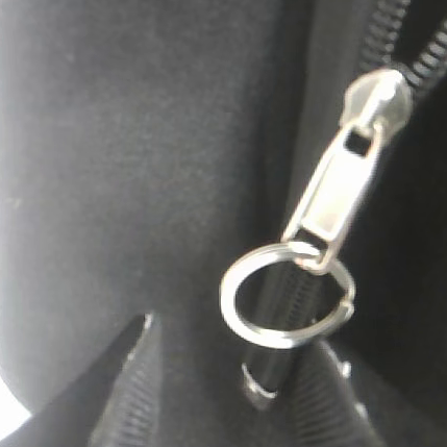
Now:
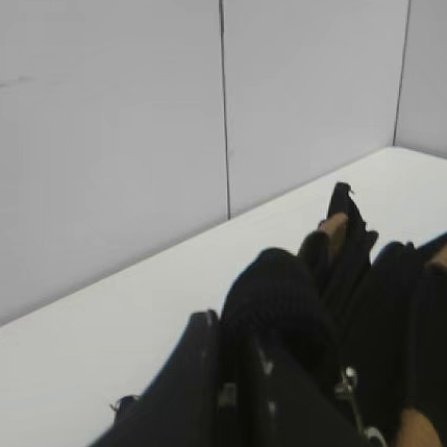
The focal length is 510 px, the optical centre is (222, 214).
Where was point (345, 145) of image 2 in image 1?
out of view
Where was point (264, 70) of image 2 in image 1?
out of view
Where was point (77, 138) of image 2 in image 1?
out of view
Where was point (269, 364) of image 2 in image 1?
on the gripper
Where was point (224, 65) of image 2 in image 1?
out of view
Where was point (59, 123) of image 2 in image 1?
out of view
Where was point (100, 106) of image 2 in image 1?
out of view
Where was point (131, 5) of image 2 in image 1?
out of view
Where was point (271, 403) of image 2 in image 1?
on the gripper
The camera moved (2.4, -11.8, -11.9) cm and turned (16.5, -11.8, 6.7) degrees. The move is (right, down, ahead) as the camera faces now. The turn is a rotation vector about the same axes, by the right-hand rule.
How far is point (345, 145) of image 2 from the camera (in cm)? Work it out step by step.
Same point in image 1: out of view, so can't triangulate
Depth by eye ~ 80.6 cm
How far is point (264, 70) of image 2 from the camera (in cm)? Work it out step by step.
Same point in image 1: out of view, so can't triangulate
Depth by eye ~ 64.4 cm
